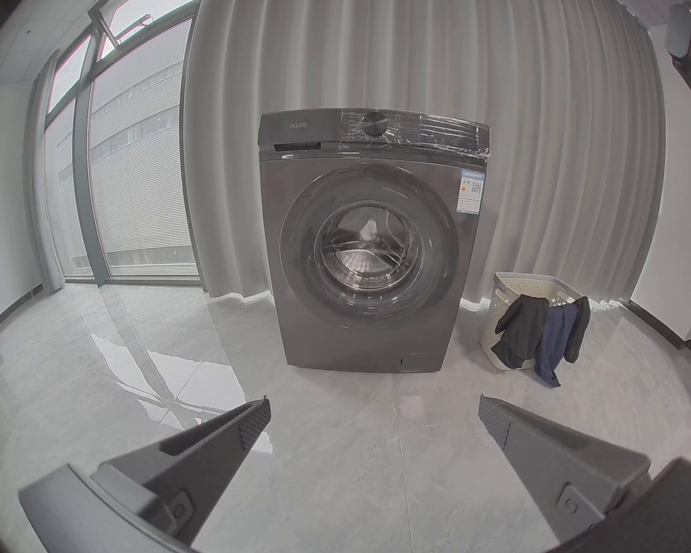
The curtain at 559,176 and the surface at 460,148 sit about 102.9 cm from each other.
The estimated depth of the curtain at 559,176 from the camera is 85.7 cm.
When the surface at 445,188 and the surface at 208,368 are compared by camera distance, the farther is the surface at 208,368.
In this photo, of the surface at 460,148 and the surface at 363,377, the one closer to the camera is the surface at 460,148.
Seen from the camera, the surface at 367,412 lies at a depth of 64.3 cm.
